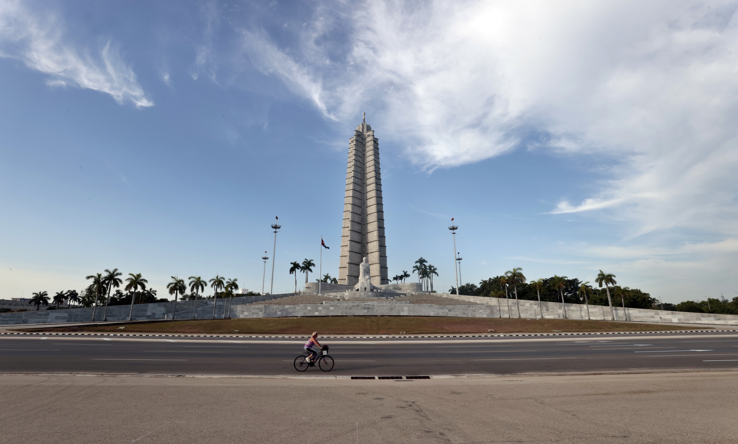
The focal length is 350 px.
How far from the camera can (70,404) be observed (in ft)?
26.4

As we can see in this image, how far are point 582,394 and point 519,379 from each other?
2219mm

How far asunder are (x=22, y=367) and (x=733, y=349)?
34.5 metres

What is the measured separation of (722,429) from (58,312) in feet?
243

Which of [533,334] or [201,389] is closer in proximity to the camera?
[201,389]

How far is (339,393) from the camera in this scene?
929 cm

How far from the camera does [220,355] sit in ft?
57.0

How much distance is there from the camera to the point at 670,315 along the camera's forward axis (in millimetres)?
49969

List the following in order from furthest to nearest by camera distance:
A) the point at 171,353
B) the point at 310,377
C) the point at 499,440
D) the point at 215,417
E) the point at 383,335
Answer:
1. the point at 383,335
2. the point at 171,353
3. the point at 310,377
4. the point at 215,417
5. the point at 499,440

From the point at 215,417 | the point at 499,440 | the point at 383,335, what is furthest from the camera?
the point at 383,335

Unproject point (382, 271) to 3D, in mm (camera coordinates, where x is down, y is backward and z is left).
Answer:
(11080, -77875, -2946)

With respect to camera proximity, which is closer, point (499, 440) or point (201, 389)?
point (499, 440)

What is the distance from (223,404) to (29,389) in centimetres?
600

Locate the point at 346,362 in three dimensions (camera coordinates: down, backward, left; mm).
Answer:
(6181, -15250, 1011)

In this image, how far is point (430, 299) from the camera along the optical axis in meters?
62.1

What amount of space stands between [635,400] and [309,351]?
996 centimetres

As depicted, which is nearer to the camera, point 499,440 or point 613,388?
point 499,440

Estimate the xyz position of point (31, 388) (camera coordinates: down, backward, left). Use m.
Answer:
(4.60, -9.56, 9.33)

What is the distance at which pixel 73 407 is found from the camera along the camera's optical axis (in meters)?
7.81

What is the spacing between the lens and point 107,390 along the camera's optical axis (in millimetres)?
9430

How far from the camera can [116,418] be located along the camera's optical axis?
7.12m

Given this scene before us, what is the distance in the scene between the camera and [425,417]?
287 inches

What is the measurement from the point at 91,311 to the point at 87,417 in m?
64.4
